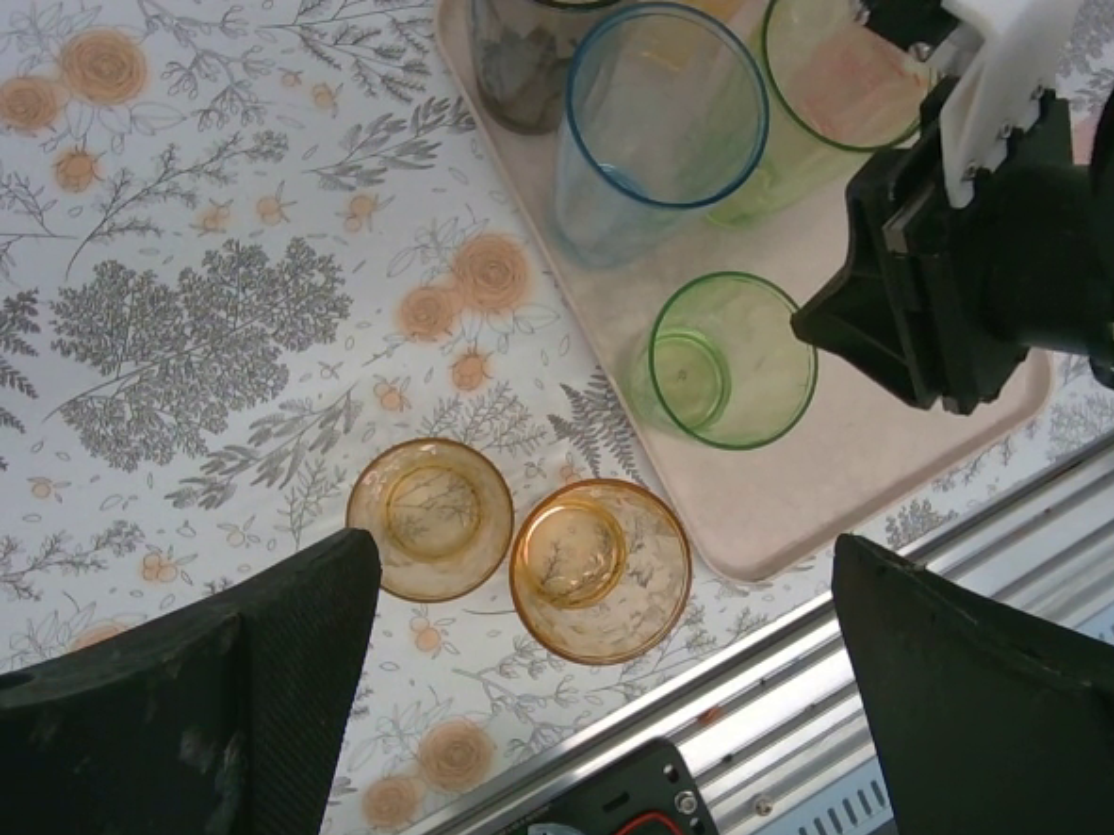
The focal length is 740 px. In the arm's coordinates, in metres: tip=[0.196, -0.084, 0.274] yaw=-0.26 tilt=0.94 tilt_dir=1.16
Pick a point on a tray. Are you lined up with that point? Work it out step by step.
Tray: at (764, 507)
Where the gripper would land, going straight down: (525, 519)
Gap right in the image: about 0.150 m
Gap up in the image: about 0.003 m
Image right, in the arm's axes = (cos(yaw), sin(yaw)) = (cos(-0.26), sin(-0.26)) = (0.966, -0.257)
Image up, in the arm's axes = (-sin(yaw), cos(yaw)) = (0.257, 0.966)
Move = gap right * image right + gap up * image up = 0.150 * (0.966, -0.257) + 0.003 * (0.257, 0.966) = (0.146, -0.036) m
New position = tip + move = (0.196, -0.084) + (0.146, -0.036) = (0.342, -0.120) m
Distance to move = sqrt(0.146^2 + (-0.036)^2) = 0.150 m
Lined up (within 0.02 m)? 0.150 >= 0.02, so no
